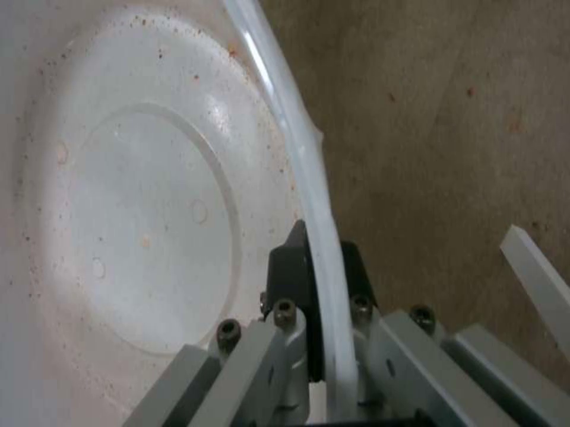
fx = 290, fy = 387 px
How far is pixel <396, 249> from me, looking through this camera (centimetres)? 72.5cm.
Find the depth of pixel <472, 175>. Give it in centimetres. 64.7cm.
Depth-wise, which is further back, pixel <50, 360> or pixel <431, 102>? Pixel <431, 102>.
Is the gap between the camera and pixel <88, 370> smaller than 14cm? No.
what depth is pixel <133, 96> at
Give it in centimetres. 18.2cm.
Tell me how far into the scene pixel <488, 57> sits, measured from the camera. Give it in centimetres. 58.9cm.
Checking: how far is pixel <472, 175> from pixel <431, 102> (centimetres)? 15.6cm.
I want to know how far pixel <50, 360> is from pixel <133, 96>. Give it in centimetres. 14.9cm.
